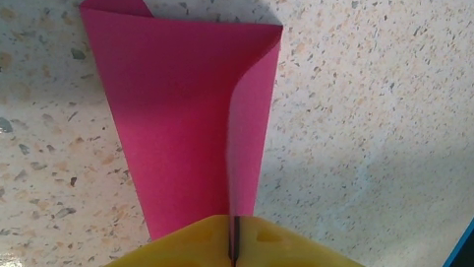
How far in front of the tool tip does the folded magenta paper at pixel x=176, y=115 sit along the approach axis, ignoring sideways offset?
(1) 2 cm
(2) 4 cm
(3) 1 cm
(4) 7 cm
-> 2
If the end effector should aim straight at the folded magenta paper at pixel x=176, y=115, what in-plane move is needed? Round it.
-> left: 2 cm and up: 1 cm
